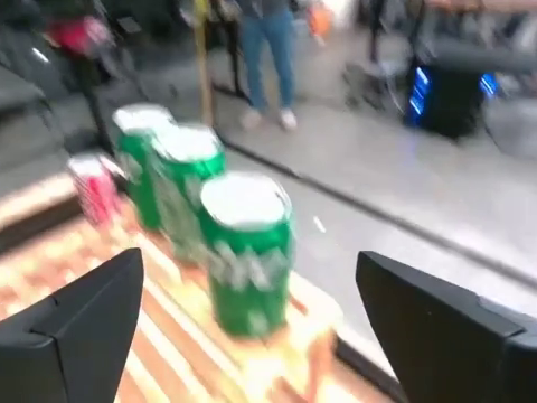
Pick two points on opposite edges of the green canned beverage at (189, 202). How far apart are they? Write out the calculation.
True span ≈ 12.7 cm
Opposite edges: (189, 124), (189, 262)
Span in pixels = 262 − 124 = 138 px
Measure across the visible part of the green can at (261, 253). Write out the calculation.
True span ≈ 5.9 cm
Opposite edges: (208, 258), (293, 251)
Span in pixels = √((293 − 208)² + (258 − 251)²) = 85 px
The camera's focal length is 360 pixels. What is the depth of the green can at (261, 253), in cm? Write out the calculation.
Depth = focal length × true span / span in pixels = 360 × 5.9 / 85 = 25.0 cm
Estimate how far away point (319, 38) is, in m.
4.867
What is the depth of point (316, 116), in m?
3.000
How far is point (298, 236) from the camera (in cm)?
188.4
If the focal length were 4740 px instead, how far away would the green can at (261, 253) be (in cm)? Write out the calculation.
Depth = focal length × true span / span in pixels = 4740 × 5.9 / 85 = 329.0 cm
